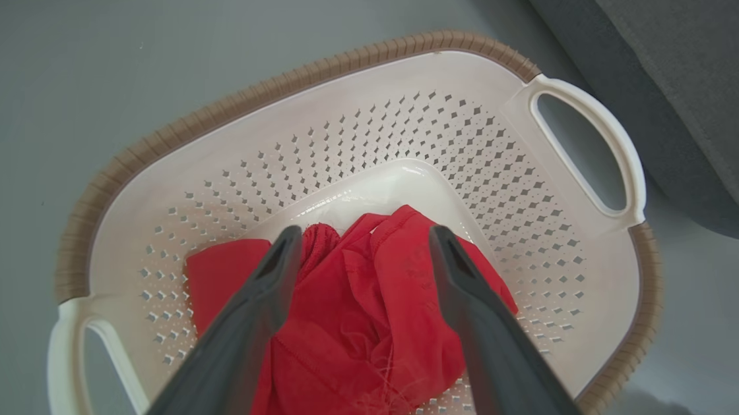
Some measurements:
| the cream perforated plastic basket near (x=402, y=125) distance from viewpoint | 11.2 inches |
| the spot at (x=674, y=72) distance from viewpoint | 11.2 inches |
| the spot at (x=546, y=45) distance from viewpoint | 16.9 inches |
